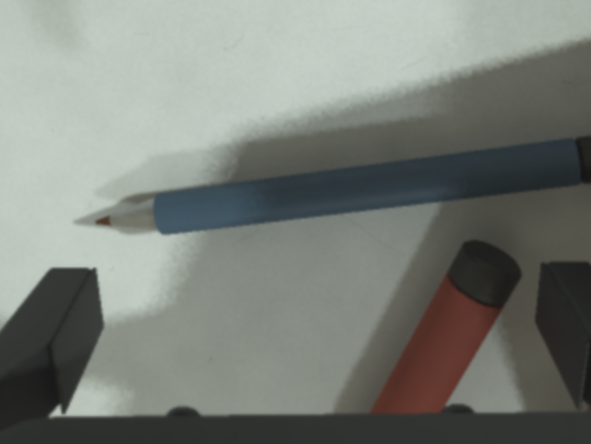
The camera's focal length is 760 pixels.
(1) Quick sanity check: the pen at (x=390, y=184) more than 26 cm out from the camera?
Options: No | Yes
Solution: No
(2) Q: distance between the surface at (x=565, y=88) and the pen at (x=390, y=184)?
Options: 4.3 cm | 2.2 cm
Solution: 4.3 cm
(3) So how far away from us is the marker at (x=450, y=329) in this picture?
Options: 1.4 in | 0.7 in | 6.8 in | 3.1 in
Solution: 6.8 in
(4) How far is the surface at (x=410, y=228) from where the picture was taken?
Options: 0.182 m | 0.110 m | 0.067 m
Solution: 0.182 m
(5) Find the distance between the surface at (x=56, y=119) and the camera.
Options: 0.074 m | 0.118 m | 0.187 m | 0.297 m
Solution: 0.187 m
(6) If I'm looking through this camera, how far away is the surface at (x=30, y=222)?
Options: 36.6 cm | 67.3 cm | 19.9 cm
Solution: 19.9 cm
